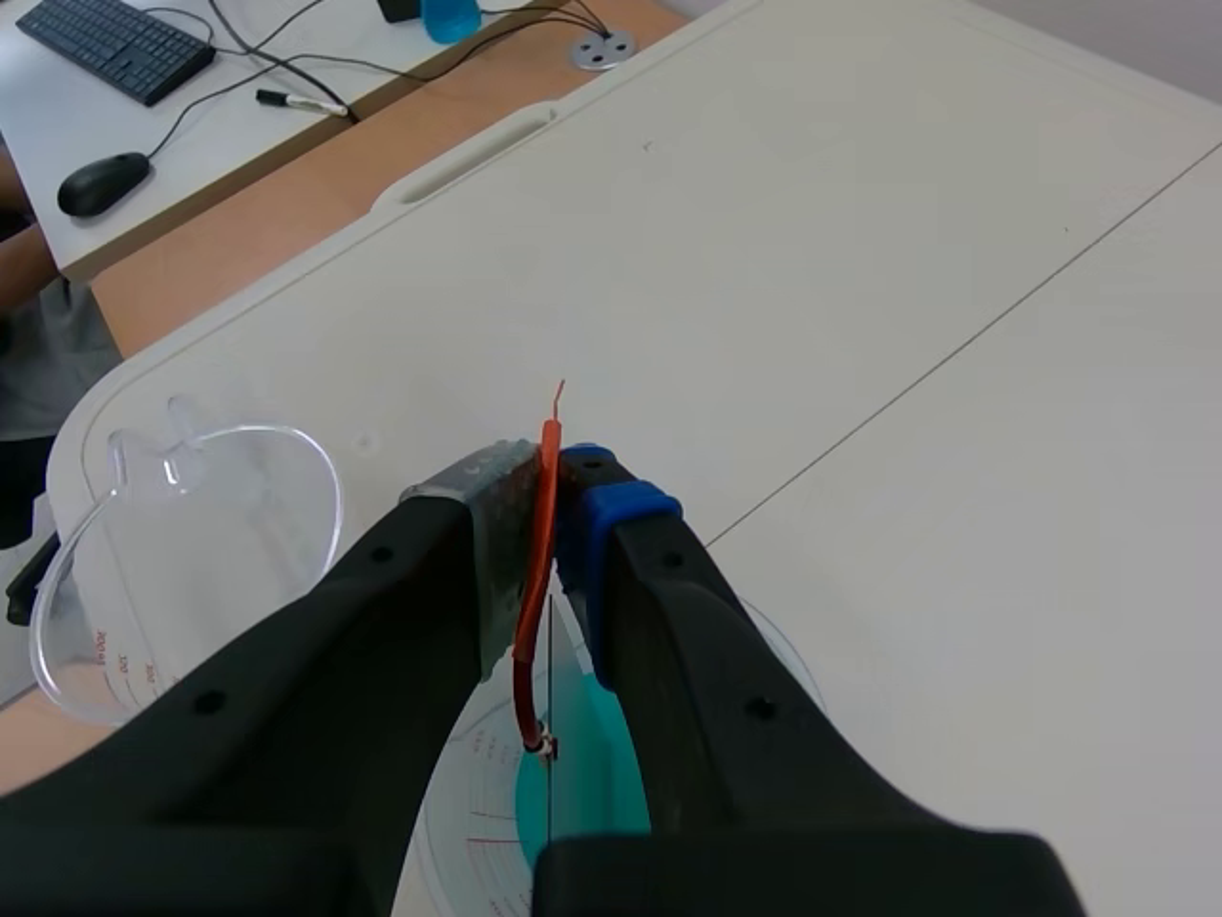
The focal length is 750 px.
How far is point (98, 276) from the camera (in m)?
0.779
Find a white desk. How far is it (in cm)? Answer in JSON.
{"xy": [212, 132], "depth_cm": 85.3}
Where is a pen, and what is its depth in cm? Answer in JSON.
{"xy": [304, 102], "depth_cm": 84.7}
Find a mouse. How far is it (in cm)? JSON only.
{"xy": [105, 186], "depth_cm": 80.7}
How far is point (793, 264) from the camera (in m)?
0.345
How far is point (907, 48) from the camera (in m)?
0.406
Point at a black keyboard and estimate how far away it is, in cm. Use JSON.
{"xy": [117, 50], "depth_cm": 96.5}
